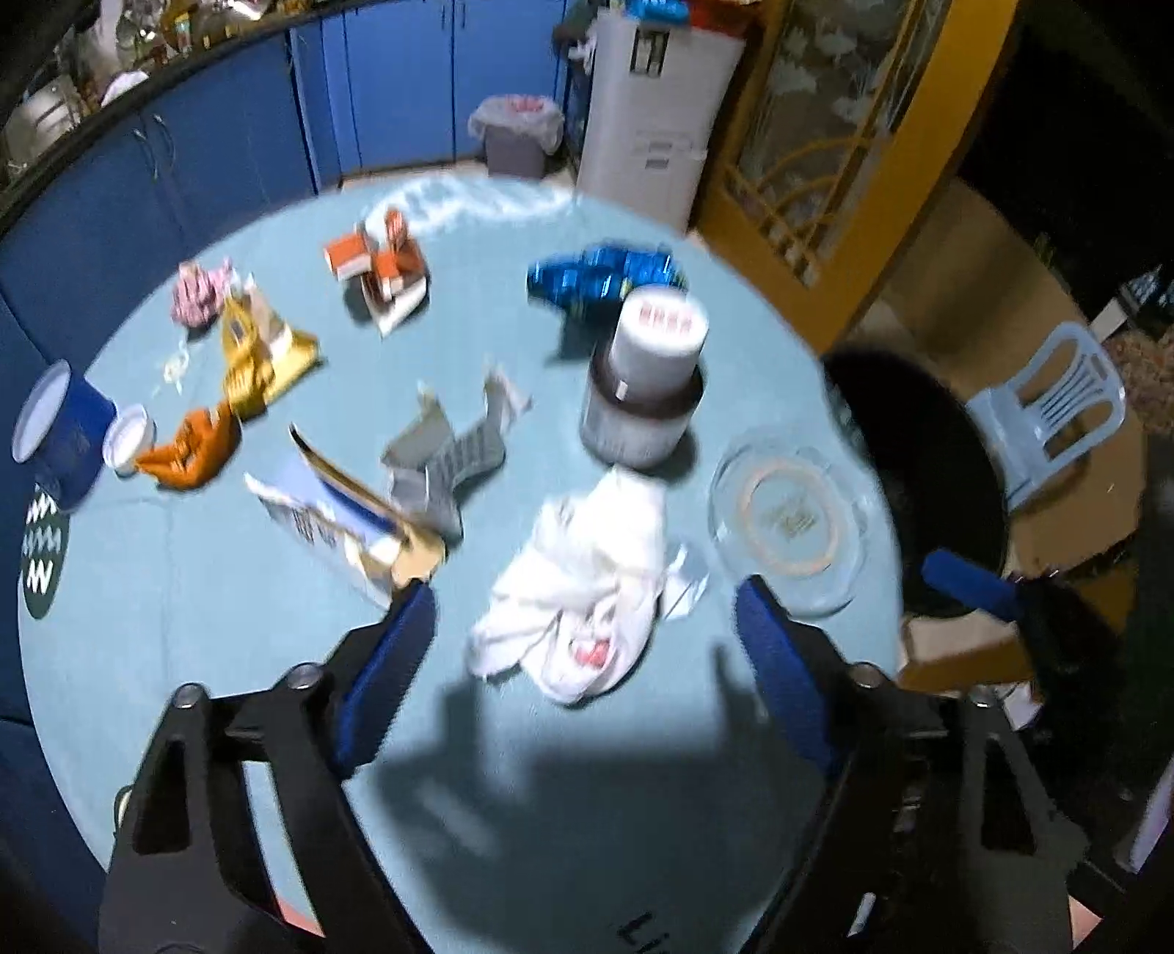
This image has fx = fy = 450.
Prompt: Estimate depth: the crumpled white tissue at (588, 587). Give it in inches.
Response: Approximately 5.5 inches.

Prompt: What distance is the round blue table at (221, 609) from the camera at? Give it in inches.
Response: Approximately 5.4 inches.

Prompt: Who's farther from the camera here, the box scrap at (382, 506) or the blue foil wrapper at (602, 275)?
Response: The blue foil wrapper.

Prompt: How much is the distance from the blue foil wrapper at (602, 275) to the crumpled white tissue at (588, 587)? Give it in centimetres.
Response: Approximately 13.0 centimetres.

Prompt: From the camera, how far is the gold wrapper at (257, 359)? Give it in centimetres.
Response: Approximately 18.7 centimetres.

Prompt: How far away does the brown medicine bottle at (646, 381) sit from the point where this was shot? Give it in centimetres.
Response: Approximately 14.8 centimetres.

